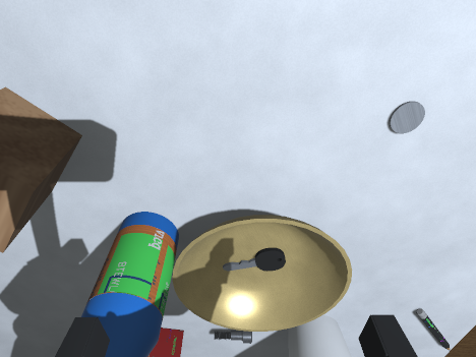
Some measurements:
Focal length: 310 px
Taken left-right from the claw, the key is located 2.6 centimeters right.
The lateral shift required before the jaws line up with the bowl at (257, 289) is 2.6 centimeters right.
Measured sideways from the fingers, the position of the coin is 10.2 centimeters right.
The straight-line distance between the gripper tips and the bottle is 7.9 centimeters.
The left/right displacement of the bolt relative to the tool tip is 0.8 centimeters right.
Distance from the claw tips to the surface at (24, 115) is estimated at 16.2 centimeters.
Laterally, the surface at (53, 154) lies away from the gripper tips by 9.8 centimeters left.
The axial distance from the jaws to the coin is 11.3 centimeters.
